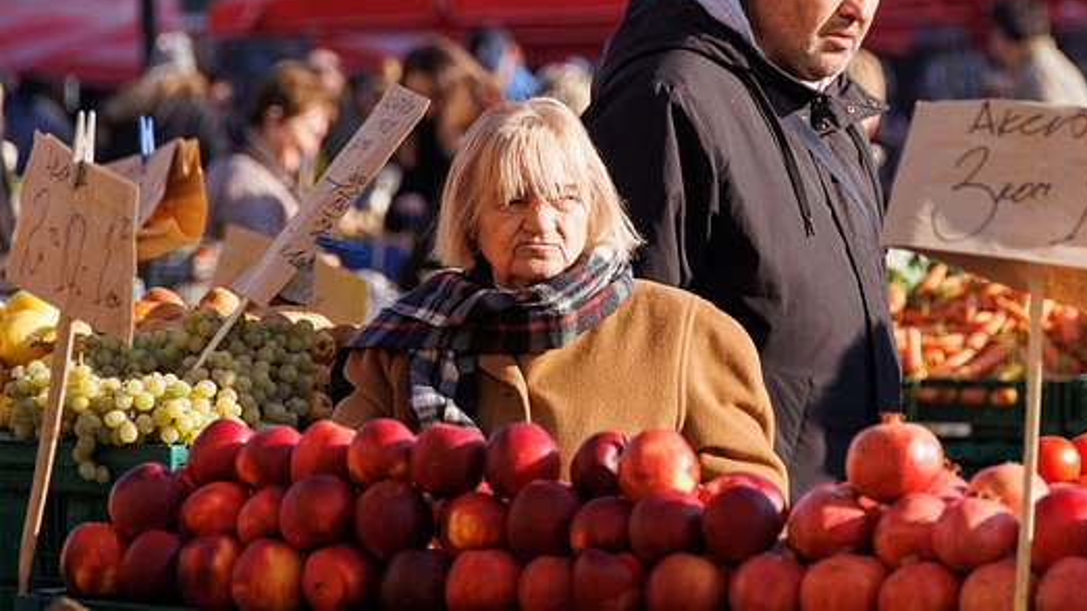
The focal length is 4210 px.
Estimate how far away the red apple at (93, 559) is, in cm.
569.8
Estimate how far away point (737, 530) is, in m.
5.109
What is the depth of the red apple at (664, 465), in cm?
525.8
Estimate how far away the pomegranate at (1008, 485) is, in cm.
508.5
